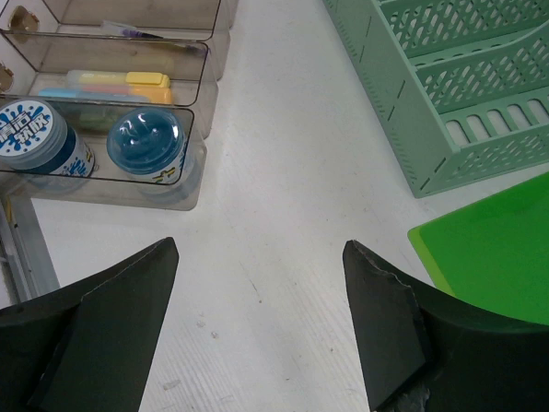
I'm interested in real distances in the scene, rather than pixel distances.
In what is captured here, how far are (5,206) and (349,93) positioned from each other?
38.2 centimetres

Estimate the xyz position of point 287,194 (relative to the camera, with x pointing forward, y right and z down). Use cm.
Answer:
(35.7, 1.3, -1.2)

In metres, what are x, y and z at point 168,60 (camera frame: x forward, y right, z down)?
(0.386, -0.114, -0.156)

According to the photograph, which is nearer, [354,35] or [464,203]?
[464,203]

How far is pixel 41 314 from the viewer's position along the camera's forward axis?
7.1 cm

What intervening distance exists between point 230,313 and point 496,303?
0.761 ft

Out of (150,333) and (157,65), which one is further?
(157,65)

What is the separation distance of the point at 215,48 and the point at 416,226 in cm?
27.0

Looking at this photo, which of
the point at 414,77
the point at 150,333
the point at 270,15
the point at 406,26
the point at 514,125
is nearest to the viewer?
the point at 150,333

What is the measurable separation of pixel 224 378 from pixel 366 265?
228 mm

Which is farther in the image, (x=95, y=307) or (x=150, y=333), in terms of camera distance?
(x=150, y=333)

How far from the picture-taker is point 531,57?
0.334m

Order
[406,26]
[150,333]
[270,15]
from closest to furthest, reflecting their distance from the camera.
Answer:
[150,333] < [406,26] < [270,15]

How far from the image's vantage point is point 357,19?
1.214 feet

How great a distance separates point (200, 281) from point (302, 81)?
0.806 ft

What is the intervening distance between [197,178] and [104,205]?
0.330 feet

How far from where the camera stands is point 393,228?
1.114 feet

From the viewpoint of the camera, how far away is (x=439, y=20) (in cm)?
42.7

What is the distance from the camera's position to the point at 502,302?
1.016ft

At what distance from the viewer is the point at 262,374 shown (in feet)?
0.968

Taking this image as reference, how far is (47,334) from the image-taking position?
0.066 m

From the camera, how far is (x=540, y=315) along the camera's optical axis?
0.304 metres

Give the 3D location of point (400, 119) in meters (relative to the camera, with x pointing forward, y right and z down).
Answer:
(0.337, 0.118, -0.081)
